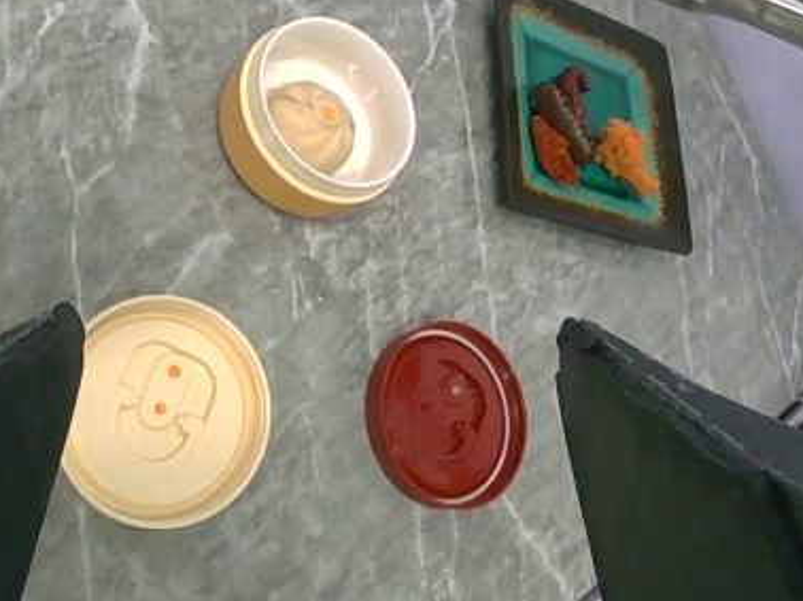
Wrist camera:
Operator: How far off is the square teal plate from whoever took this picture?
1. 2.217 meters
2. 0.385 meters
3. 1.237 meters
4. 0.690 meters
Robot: 4. 0.690 meters
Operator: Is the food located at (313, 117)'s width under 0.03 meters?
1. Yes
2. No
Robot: 2. No
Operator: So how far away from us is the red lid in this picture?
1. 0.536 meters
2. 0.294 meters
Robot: 1. 0.536 meters
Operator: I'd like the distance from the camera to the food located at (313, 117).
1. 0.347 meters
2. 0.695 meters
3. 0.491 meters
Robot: 3. 0.491 meters
